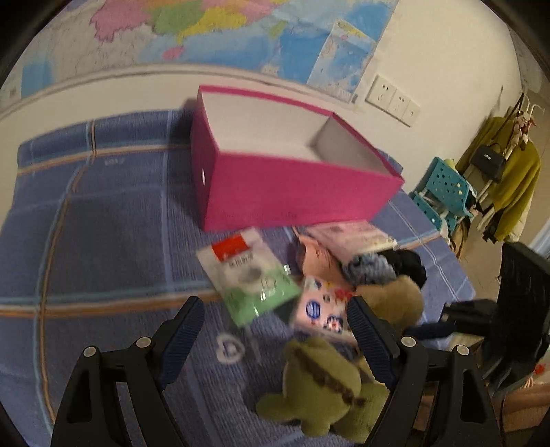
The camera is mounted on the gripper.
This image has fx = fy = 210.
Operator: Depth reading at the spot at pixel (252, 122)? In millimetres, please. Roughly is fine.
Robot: 366 millimetres.
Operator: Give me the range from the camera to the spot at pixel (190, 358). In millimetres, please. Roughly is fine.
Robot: 143 millimetres.
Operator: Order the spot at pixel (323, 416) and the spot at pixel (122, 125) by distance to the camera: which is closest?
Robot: The spot at pixel (323, 416).
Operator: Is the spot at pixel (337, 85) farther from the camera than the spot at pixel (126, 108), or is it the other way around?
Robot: The spot at pixel (337, 85).
